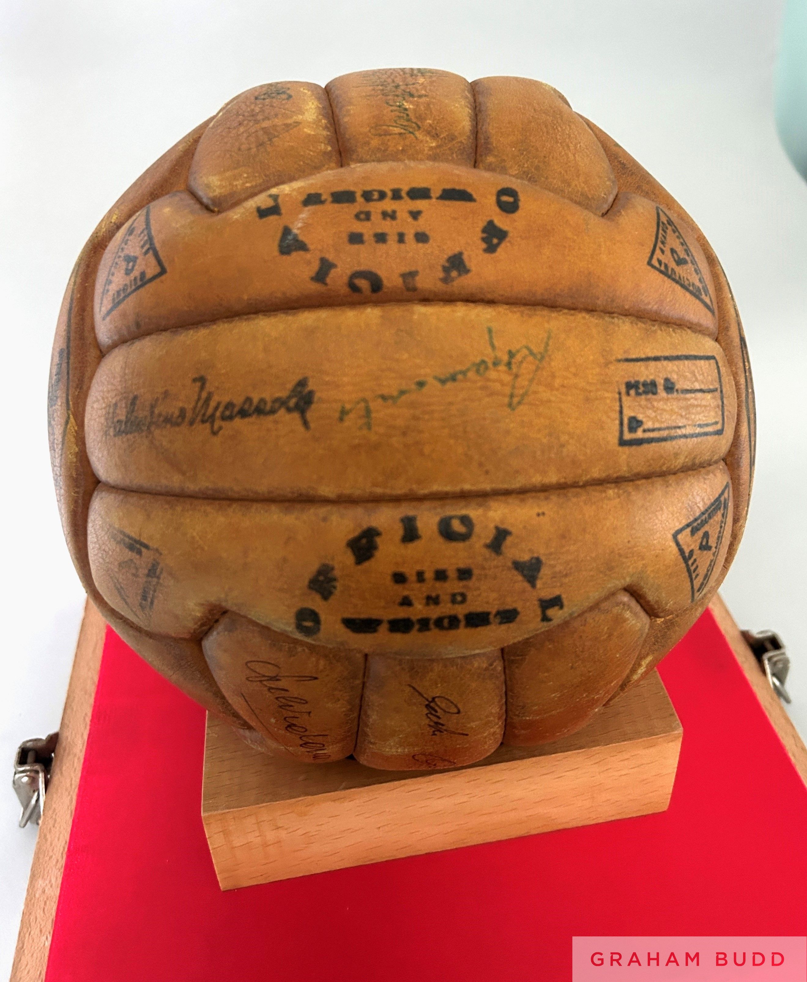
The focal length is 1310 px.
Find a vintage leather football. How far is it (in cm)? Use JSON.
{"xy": [403, 417], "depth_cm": 34.4}
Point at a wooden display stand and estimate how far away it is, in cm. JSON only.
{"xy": [430, 805], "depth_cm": 45.7}
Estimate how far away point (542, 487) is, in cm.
35.5
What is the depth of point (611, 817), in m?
0.48
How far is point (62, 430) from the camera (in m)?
0.40
